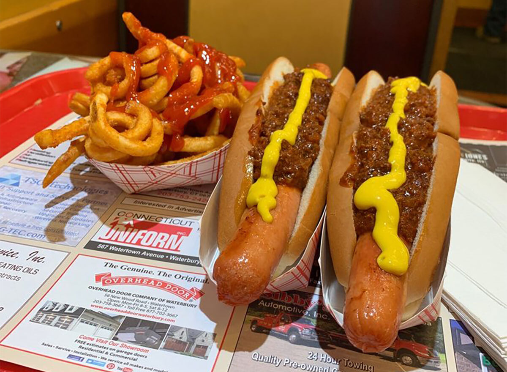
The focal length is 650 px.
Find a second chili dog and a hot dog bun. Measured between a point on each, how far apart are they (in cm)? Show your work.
Second chili dog: at (392, 201), depth ≈ 28.0 cm
Hot dog bun: at (434, 195), depth ≈ 29.5 cm
Difference in the image plane ≈ 2.3 cm
Depth difference = 29.5 - 28.0 = 1.5 cm
Straight-line distance = sqrt(difference in the image plane^2 + depth difference^2) = sqrt(2.3^2 + 1.5^2) = 2.7 cm
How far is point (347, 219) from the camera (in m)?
0.292
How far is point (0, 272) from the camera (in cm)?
30.1
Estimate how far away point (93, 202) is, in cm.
35.2
